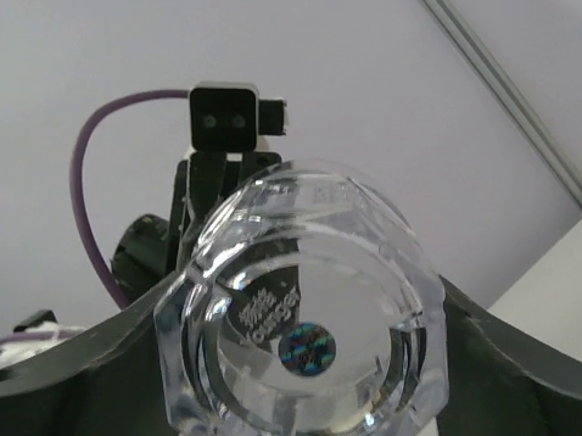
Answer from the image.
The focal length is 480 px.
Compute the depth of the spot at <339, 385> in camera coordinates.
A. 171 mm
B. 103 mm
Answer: B
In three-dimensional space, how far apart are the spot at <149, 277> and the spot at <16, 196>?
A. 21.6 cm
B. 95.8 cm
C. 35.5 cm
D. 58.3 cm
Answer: D
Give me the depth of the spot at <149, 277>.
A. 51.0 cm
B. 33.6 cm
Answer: B
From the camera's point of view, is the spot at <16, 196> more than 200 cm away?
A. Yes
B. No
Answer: B
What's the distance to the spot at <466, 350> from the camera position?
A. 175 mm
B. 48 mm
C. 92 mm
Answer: C
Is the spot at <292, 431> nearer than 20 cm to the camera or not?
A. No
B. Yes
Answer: B
